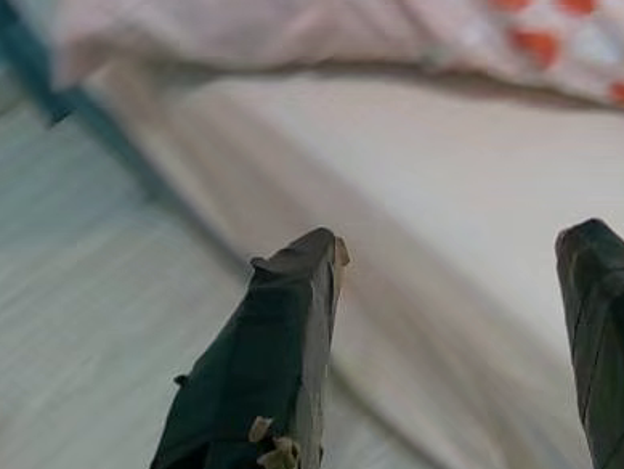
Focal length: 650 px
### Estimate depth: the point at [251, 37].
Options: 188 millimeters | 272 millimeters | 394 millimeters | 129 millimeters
394 millimeters

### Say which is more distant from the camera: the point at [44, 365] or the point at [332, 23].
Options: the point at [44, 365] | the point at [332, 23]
the point at [44, 365]

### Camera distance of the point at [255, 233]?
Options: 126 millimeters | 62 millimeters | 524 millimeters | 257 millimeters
524 millimeters

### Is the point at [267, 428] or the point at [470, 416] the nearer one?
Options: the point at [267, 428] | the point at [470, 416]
the point at [267, 428]

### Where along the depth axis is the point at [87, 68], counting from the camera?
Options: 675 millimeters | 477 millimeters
477 millimeters

